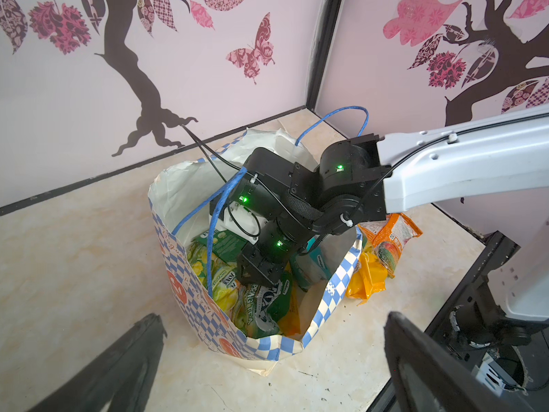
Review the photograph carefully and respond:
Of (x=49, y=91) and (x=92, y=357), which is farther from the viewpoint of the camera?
(x=49, y=91)

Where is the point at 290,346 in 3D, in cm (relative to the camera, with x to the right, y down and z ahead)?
(1.6, 12.6, 22.7)

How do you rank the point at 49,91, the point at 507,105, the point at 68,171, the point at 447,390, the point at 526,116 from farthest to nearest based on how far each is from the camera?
1. the point at 68,171
2. the point at 507,105
3. the point at 49,91
4. the point at 526,116
5. the point at 447,390

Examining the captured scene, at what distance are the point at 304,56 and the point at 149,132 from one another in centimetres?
59.3

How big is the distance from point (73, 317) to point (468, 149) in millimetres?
600

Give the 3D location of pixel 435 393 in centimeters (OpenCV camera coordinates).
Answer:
(4.7, 5.1, 7.0)

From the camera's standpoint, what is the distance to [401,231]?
1.778 feet

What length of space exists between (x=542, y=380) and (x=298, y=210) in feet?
1.868

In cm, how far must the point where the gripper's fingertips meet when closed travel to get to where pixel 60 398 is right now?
6.3

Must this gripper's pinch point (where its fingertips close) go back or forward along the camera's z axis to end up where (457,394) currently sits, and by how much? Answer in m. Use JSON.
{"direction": "back", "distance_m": 0.034}

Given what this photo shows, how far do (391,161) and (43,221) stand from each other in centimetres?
69.6

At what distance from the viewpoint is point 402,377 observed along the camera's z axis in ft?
0.284

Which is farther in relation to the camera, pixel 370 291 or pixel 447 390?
pixel 370 291

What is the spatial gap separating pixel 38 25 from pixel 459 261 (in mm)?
990

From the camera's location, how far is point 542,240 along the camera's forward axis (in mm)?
293

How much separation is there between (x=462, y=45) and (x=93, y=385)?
78.6 centimetres

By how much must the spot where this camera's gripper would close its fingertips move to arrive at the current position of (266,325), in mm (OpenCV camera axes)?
(-9, 115, 246)

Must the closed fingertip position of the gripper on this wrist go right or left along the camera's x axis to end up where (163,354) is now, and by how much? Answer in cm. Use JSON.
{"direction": "left", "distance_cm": 18.4}

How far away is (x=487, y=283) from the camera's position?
392 millimetres

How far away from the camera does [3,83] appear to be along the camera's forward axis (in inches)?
16.36

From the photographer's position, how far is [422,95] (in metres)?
0.640

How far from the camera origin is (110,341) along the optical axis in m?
0.395

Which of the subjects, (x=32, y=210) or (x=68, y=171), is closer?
(x=32, y=210)

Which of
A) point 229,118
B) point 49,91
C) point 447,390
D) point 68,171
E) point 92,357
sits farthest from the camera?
point 229,118

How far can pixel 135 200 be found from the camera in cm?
56.8

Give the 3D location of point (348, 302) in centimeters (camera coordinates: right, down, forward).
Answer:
(15.2, 18.3, 48.1)

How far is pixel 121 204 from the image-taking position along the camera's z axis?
0.558 m
